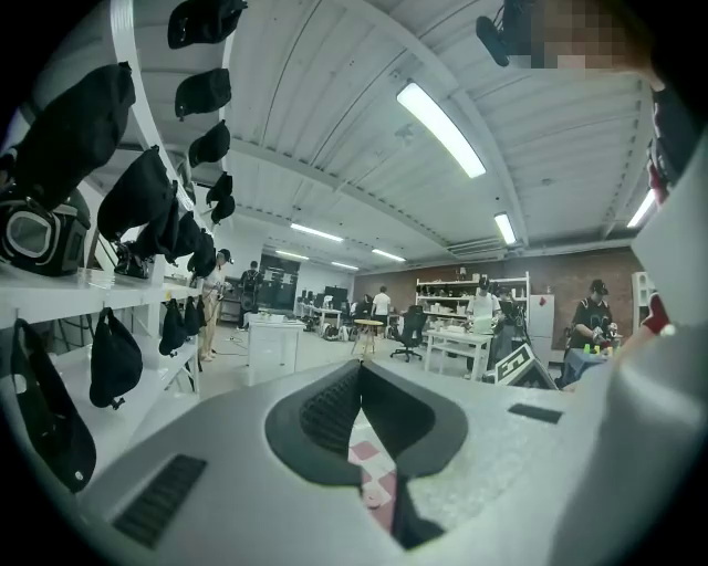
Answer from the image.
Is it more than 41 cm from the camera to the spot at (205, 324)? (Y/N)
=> Y
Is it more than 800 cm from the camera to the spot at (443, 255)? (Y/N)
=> N
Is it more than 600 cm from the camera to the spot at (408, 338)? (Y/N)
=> N
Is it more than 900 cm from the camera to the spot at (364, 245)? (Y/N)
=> N
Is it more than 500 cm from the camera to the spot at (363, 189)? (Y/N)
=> N
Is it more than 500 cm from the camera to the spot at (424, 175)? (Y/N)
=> N
